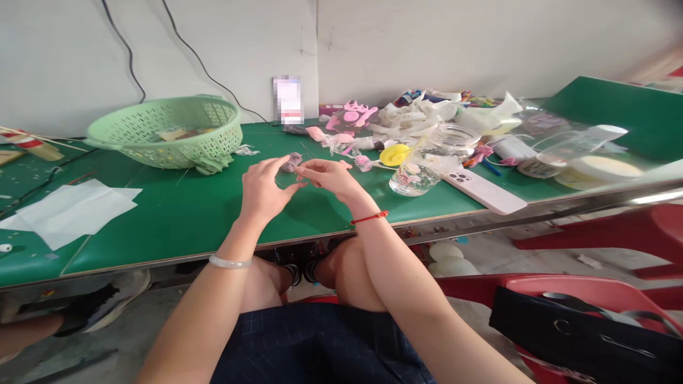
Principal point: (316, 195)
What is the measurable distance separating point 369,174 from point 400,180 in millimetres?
91

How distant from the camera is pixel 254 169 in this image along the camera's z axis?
0.26m

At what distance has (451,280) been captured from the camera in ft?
1.57

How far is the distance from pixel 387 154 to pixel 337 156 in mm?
125

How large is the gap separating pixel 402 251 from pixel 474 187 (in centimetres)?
29.3

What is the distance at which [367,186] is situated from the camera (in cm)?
37.9

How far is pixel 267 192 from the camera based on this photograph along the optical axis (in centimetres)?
25.2

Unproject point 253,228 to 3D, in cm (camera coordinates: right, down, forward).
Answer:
(-9.0, 6.3, 24.2)

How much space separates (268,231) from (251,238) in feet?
0.23

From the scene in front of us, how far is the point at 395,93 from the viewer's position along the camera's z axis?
2.212 feet

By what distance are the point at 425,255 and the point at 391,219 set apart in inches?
36.30

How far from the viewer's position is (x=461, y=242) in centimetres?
101.0

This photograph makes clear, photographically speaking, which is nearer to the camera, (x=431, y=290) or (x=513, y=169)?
(x=431, y=290)

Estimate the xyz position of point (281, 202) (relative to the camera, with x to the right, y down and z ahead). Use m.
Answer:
(-0.058, 0.017, 0.271)

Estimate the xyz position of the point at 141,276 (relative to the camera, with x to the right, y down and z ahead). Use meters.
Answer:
(-0.672, 0.415, 0.646)

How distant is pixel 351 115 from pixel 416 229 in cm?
99.7

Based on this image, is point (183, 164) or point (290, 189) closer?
point (290, 189)

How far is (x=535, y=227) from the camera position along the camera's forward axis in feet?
3.70

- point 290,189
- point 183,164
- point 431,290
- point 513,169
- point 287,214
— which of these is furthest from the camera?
point 513,169

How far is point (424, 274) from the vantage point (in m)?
0.22

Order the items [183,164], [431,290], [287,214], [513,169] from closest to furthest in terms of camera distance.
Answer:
[431,290] < [287,214] < [183,164] < [513,169]

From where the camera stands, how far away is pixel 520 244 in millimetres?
1033
